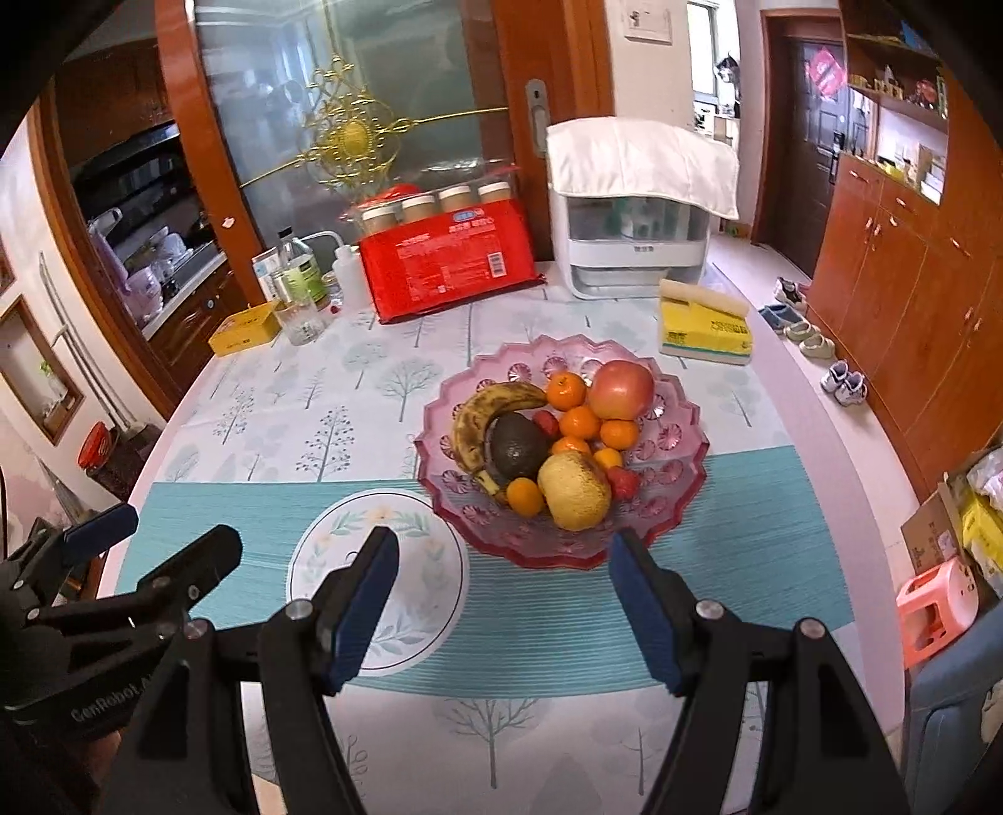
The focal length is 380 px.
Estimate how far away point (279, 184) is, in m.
0.596
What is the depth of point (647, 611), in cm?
8.3
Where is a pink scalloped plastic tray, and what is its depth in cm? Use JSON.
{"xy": [670, 451], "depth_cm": 35.0}
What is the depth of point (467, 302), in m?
0.648
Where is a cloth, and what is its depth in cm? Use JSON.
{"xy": [603, 157], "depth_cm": 41.4}
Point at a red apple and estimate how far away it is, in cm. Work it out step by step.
Location: (621, 392)
Edges: (589, 389), (654, 391)
Apparent span = sqrt((654 - 589)^2 + (391 - 389)^2) = 65 px
Real span ≈ 6.6 cm
Depth = focal length * real span / apparent span = 380 * 6.6 / 65 = 38.6 cm
